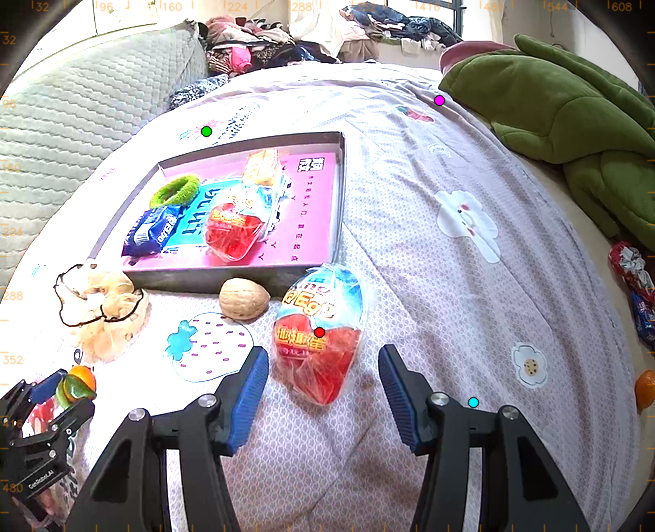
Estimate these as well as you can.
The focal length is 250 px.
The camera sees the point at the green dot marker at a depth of 408 millimeters.
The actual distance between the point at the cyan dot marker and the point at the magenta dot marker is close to 572 millimeters.
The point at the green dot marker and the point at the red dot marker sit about 511 millimeters from each other.
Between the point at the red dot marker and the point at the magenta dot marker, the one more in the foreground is the point at the red dot marker.
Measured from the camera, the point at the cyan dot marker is 118 millimeters away.
